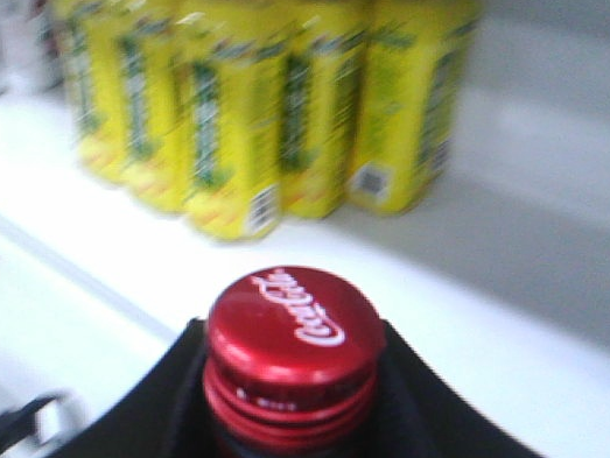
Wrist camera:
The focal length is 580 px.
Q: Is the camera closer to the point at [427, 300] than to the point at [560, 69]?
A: Yep
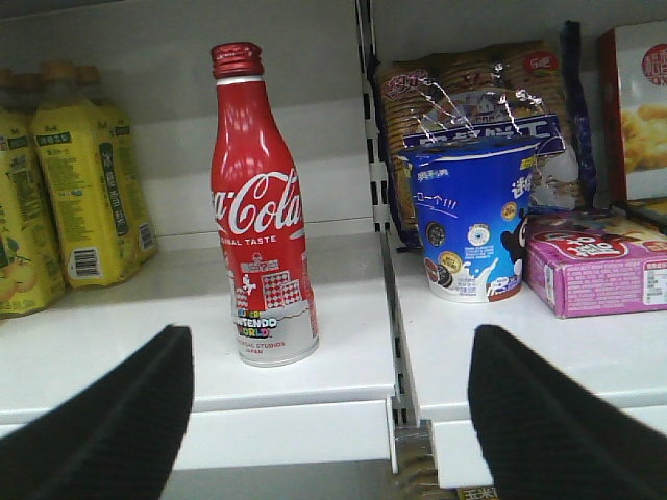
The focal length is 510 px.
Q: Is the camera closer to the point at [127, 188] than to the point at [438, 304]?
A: Nope
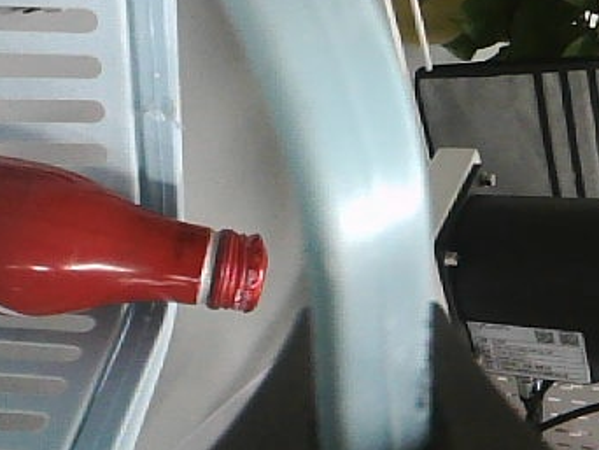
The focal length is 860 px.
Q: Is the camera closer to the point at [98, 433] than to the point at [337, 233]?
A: Nope
